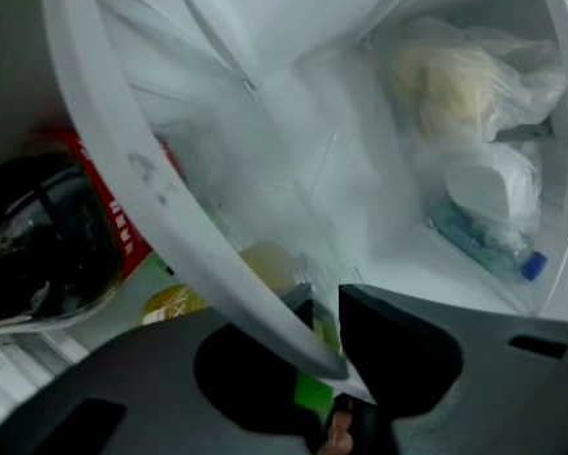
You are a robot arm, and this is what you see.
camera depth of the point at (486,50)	3.6 in
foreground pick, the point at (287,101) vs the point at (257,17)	the point at (257,17)
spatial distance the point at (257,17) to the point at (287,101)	7.2 in
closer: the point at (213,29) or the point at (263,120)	the point at (213,29)
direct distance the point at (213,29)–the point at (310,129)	9.0 in
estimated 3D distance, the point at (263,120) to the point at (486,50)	12.9 in
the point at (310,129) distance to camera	11.6 in
